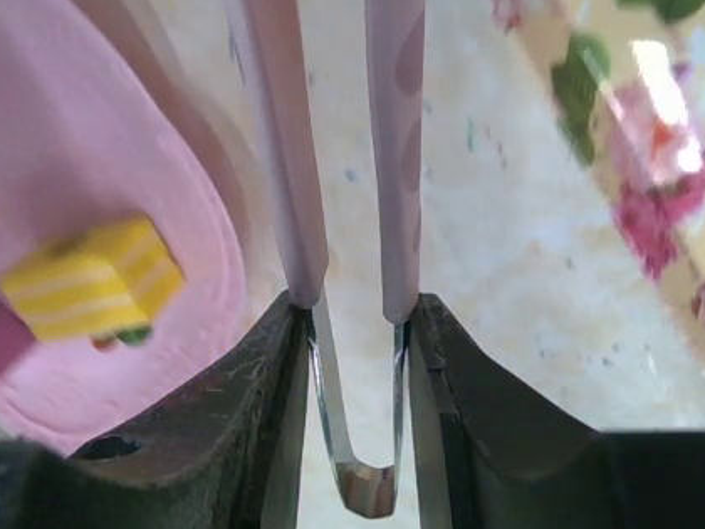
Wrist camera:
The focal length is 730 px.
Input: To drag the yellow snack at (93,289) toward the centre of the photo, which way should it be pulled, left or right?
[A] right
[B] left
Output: [A]
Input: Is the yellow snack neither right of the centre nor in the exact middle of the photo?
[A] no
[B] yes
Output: [B]
